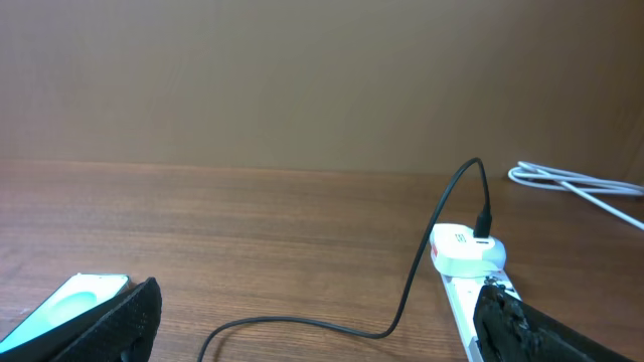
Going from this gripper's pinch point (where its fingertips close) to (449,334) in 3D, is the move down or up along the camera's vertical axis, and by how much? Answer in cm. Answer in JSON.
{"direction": "down", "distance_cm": 10.9}

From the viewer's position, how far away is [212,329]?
1.003 feet

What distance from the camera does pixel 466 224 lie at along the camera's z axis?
1.544 ft

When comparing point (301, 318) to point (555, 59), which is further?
point (555, 59)

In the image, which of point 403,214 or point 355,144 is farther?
point 355,144

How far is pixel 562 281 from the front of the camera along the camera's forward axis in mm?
367

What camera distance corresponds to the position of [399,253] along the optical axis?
41.0cm

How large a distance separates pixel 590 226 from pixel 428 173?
257mm

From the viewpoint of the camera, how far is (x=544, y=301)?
0.340 metres

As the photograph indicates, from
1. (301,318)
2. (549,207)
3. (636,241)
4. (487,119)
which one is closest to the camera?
(301,318)

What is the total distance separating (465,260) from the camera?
1.072 ft

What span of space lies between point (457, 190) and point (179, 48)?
0.541 metres

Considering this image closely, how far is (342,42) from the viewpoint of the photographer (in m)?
0.537

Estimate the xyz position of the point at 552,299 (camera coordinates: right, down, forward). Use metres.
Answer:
(0.248, 0.126, 0.342)

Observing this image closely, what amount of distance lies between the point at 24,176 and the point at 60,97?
164 millimetres

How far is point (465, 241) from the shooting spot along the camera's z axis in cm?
33.8

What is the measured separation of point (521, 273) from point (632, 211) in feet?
0.951

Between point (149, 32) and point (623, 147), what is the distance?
858 millimetres

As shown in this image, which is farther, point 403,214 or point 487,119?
point 487,119

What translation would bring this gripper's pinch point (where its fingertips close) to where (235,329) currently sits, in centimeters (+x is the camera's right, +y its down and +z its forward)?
(-7.8, 10.6, 21.1)

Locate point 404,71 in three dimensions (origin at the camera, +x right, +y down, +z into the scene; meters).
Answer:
(0.144, -0.183, 0.551)

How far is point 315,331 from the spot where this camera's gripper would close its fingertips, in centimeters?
23.6

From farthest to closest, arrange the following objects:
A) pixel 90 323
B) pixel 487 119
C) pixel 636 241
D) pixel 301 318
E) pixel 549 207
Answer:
pixel 487 119
pixel 549 207
pixel 636 241
pixel 301 318
pixel 90 323

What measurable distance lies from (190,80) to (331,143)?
0.278 meters

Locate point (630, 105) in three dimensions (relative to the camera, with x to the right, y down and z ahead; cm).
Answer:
(52.8, -12.7, 54.9)

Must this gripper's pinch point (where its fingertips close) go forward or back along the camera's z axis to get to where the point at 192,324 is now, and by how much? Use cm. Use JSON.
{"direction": "forward", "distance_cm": 21.5}

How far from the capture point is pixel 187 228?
18.02 inches
